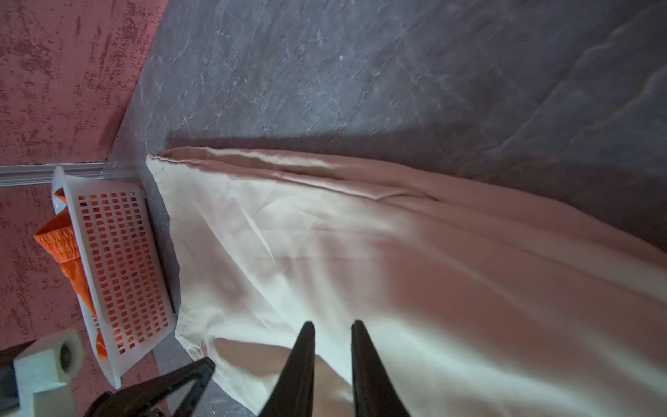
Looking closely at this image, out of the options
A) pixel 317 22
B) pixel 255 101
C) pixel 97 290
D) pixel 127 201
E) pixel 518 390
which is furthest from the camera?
pixel 127 201

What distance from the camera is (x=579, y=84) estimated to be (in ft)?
0.320

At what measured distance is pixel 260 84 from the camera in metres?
0.212

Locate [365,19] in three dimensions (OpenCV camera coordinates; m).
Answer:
(0.023, -0.107, 0.146)

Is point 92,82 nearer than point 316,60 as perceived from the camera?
No

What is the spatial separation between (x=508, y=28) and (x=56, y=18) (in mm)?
483

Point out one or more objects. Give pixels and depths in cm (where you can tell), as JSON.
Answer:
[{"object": "beige cloth", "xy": [361, 252]}, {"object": "white perforated basket", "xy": [119, 267], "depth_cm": 40.0}]

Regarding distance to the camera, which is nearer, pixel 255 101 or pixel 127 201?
pixel 255 101

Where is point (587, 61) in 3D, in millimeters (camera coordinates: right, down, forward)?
(106, -54, 95)

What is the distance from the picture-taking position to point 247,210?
0.207 metres

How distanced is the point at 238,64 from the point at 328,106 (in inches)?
4.64

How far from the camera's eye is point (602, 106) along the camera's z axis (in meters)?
0.095

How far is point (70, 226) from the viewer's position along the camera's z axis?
0.352 meters

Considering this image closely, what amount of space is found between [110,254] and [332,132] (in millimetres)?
447

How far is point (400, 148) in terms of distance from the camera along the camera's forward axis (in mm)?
146

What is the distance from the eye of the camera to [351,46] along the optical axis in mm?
155

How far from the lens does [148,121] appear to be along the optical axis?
38.7 cm
